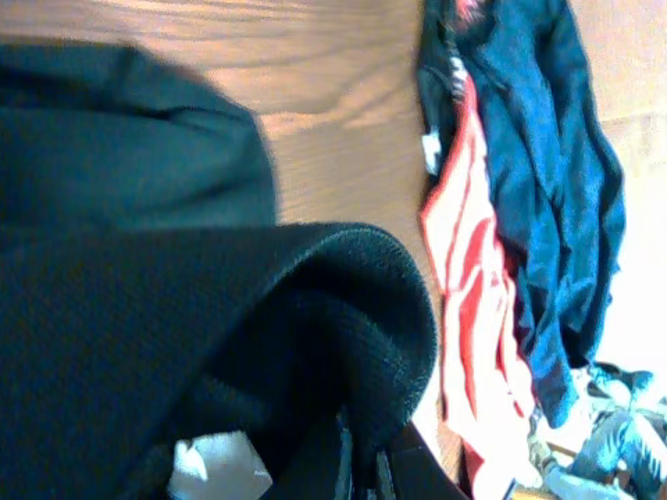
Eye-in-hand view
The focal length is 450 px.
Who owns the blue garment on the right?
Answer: Can't tell who owns it from a photo.
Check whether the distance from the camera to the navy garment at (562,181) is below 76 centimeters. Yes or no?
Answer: Yes
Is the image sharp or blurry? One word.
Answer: blurry
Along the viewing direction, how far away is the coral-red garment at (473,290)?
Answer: 44.9 centimeters
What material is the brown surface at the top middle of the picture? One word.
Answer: wood
